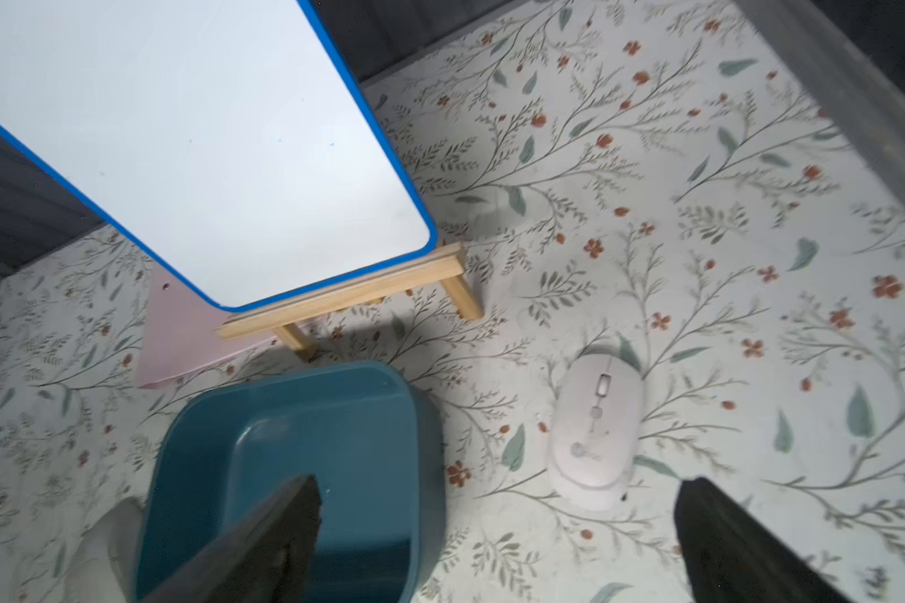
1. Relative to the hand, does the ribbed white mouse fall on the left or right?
Right.
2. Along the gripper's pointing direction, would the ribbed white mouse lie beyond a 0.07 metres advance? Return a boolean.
True
